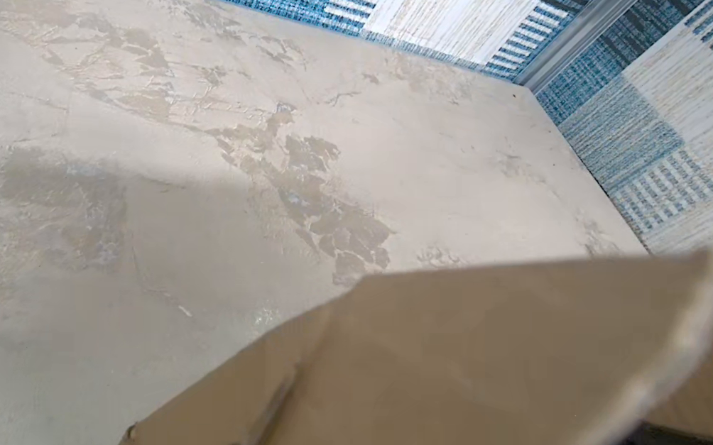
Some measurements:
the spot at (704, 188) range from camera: 0.72 metres
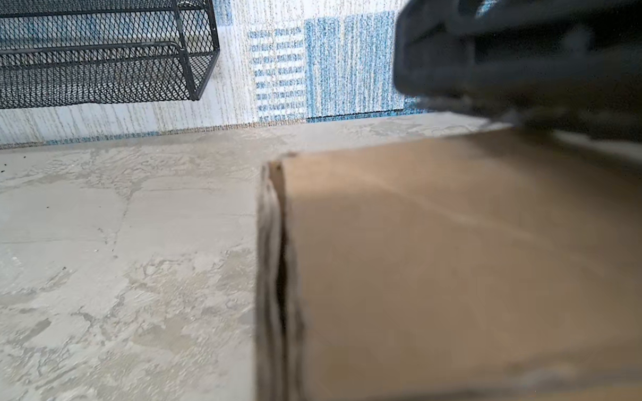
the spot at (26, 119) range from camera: 0.45 metres
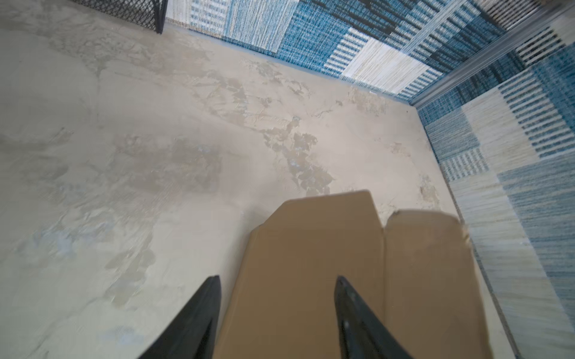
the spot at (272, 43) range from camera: 0.48 metres
